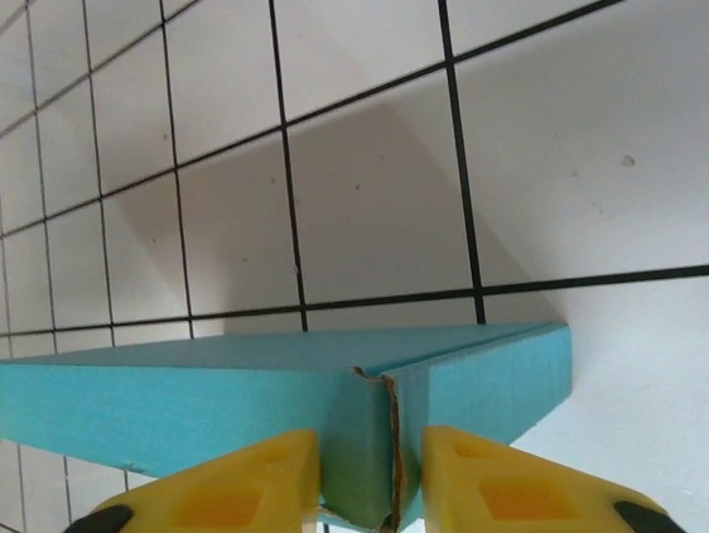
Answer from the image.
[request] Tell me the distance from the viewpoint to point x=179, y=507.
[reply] 6.6 centimeters
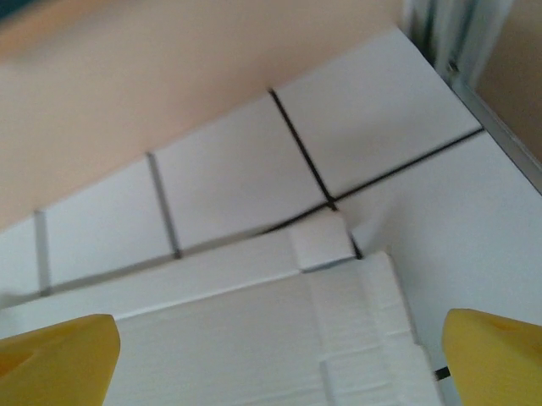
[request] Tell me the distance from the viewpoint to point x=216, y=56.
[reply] 19.7 centimeters
